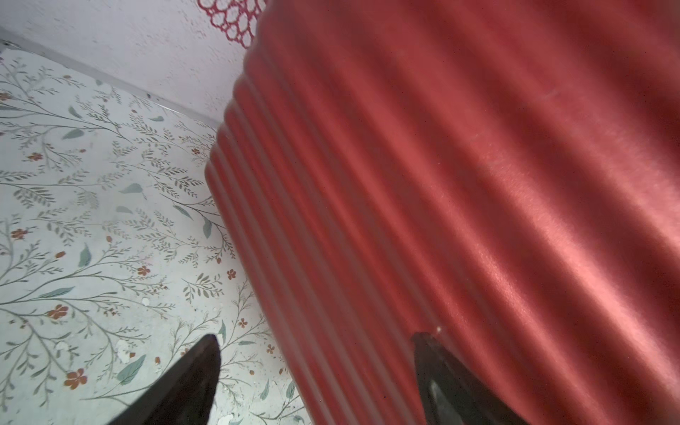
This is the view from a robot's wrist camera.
What's the depth to pixel (88,276)? Reply in plain English. Answer: Roughly 0.310 meters from the viewpoint.
Please give distance of pixel (597,372) from pixel (515,170). Reply in plain English. Answer: It comes to 0.093 meters.
how far away is pixel (597,372) from the camera in this shot
Reply in plain English. Answer: I'd say 0.108 meters.
Looking at this photo, what's the depth of pixel (515,170)? Reply in plain English. Answer: Maybe 0.114 meters.
How far is pixel (157,28) to pixel (88,276)? Reply in plain English. Answer: My estimate is 0.402 meters.
Would you say pixel (511,286) is behind pixel (157,28), depth-wise, from the camera's view? Answer yes or no. Answer: no
the depth at pixel (186,227)? Reply in plain English. Answer: About 0.409 meters from the camera.
